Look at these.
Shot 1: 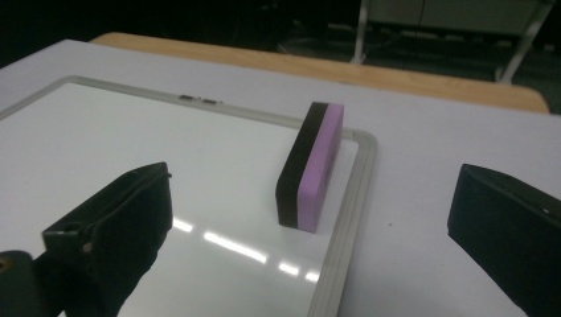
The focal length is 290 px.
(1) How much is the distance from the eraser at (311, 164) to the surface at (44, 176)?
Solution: About 26.4 centimeters.
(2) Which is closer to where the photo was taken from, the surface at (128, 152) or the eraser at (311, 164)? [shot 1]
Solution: The eraser at (311, 164).
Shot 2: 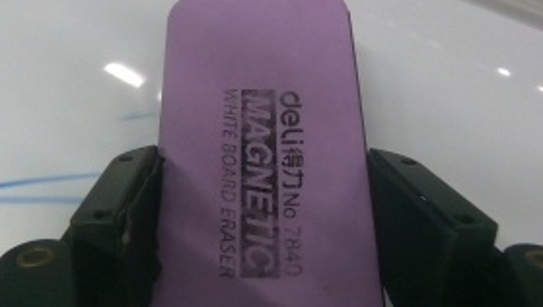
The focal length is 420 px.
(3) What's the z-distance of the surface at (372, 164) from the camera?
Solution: About 8.9 centimeters.
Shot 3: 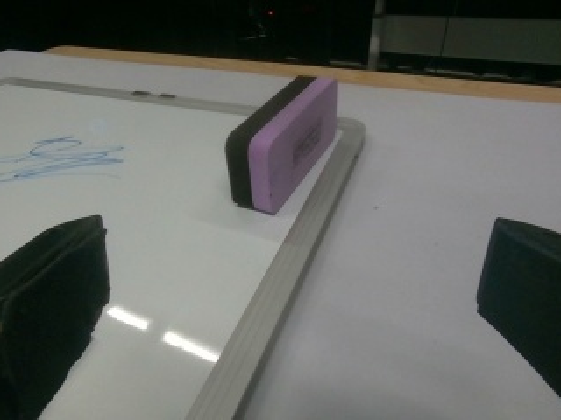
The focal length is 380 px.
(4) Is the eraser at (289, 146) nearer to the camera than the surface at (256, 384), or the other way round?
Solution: The surface at (256, 384).
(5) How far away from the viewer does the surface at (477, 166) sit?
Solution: About 28.7 centimeters.
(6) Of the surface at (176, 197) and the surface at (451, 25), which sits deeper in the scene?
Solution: The surface at (451, 25).
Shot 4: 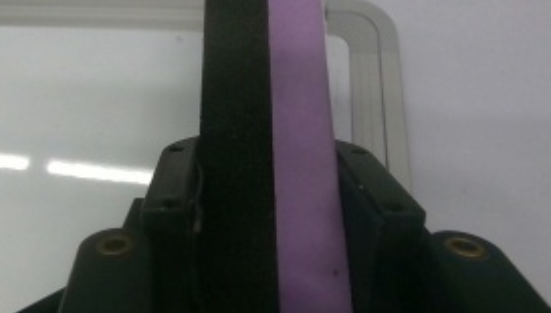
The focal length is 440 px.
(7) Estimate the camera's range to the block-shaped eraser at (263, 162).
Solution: About 8.3 centimeters.
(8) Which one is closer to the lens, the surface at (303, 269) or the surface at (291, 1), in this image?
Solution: The surface at (303, 269).
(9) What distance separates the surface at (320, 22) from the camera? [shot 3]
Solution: About 188.5 centimeters.
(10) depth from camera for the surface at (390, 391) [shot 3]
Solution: About 16.1 centimeters.
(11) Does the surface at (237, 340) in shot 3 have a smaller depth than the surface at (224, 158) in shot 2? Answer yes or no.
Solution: No.
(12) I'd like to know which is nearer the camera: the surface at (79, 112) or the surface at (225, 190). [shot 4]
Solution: The surface at (225, 190).
